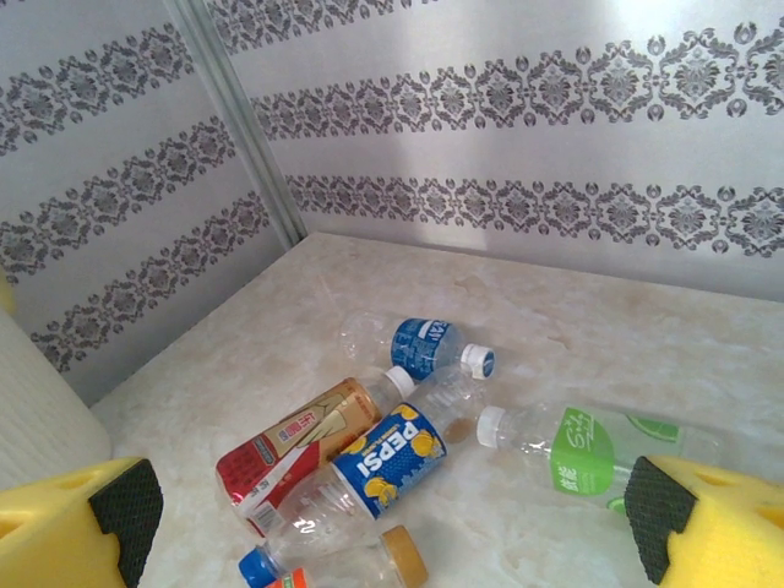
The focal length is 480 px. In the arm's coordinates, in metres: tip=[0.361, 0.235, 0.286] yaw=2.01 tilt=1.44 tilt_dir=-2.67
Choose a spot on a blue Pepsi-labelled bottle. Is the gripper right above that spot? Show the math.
Blue Pepsi-labelled bottle: at (387, 453)
Going straight down, the gripper lands: below the image
Error right in the image ≈ -0.067 m
Error up in the image ≈ 0.183 m
Image right, in the arm's axes = (cos(yaw), sin(yaw)) = (cos(2.01), sin(2.01)) = (-0.425, 0.905)
Image up, in the arm's axes = (-sin(yaw), cos(yaw)) = (-0.905, -0.425)
Move = error right * image right + error up * image up = -0.067 * (-0.425, 0.905) + 0.183 * (-0.905, -0.425) = (-0.137, -0.138) m
New position = tip + move = (0.361, 0.235) + (-0.137, -0.138) = (0.224, 0.097) m
Length of the move = sqrt((-0.137)^2 + (-0.138)^2) = 0.194 m
Lined up (within 0.02 m)? 0.194 >= 0.02, so no
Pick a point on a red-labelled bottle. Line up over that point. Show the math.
Red-labelled bottle: at (294, 447)
Going straight down, the gripper lands: below the image
Error right in the image ≈ -0.143 m
Error up in the image ≈ 0.202 m
Image right, in the arm's axes = (cos(yaw), sin(yaw)) = (cos(2.01), sin(2.01)) = (-0.425, 0.905)
Image up, in the arm's axes = (-sin(yaw), cos(yaw)) = (-0.905, -0.425)
Move = error right * image right + error up * image up = -0.143 * (-0.425, 0.905) + 0.202 * (-0.905, -0.425) = (-0.122, -0.215) m
New position = tip + move = (0.361, 0.235) + (-0.122, -0.215) = (0.239, 0.020) m
Length of the move = sqrt((-0.122)^2 + (-0.215)^2) = 0.247 m
Lined up to begin with (within 0.02 m)? 0.247 >= 0.02, so no
